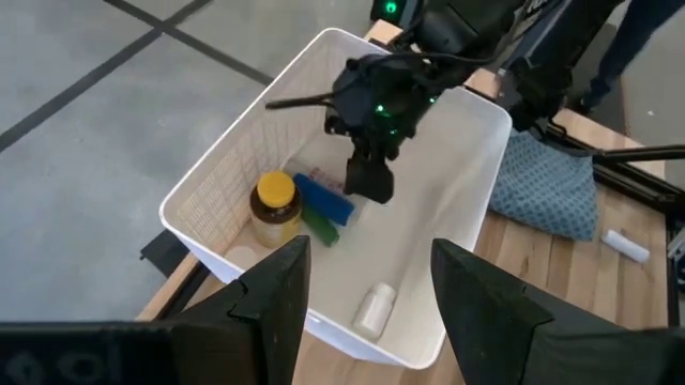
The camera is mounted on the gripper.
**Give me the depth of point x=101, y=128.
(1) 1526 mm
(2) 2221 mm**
(1) 1526 mm

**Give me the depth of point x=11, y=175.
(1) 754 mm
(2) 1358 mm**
(2) 1358 mm

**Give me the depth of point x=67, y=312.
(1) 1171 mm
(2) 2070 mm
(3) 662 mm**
(1) 1171 mm

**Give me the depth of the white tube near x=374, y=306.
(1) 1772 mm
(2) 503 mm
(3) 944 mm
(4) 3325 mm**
(2) 503 mm

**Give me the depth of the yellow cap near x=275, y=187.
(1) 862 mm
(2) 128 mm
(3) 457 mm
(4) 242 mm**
(3) 457 mm

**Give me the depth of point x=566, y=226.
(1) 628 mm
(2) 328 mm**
(1) 628 mm

